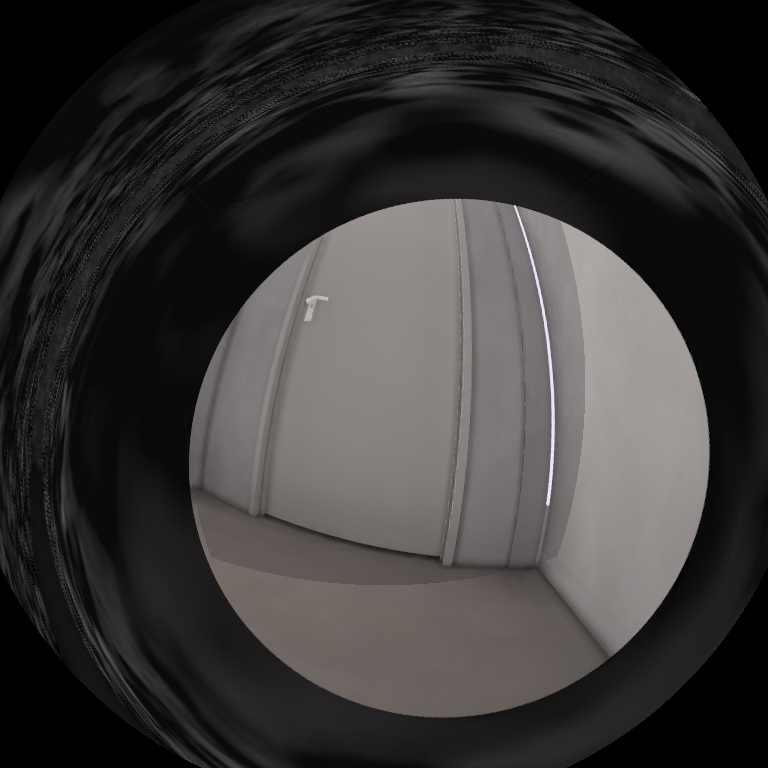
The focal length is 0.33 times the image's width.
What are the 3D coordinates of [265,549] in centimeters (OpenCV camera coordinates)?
(-36.8, 51.4, 62.1)

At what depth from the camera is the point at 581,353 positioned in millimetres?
554

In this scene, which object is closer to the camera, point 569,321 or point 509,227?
point 569,321

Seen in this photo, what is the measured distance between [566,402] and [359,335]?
839mm

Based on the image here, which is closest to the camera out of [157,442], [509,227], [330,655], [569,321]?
[157,442]

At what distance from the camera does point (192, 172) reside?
0.219 ft

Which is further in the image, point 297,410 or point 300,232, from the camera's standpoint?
point 297,410

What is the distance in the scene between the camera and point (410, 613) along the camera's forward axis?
40.5 centimetres

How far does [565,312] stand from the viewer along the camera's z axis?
64.9 centimetres

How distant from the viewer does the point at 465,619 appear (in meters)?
0.371

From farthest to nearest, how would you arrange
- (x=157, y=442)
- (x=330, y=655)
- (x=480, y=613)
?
(x=480, y=613)
(x=330, y=655)
(x=157, y=442)

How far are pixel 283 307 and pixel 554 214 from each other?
4.411ft

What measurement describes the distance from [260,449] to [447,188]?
1139mm

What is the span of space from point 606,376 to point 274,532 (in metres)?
1.131

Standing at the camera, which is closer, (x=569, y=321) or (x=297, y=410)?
(x=569, y=321)

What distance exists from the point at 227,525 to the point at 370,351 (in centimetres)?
89.1

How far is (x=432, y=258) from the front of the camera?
1.113 metres

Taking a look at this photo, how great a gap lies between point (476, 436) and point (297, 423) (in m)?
0.716

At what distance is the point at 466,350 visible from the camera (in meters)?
0.880

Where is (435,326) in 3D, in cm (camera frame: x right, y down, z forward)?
(20.9, -23.3, 100.7)

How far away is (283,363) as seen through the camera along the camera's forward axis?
3.647ft

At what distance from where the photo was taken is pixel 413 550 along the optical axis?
2.564ft

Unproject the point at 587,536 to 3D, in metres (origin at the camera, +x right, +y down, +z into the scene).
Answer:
(0.472, 0.354, 0.385)
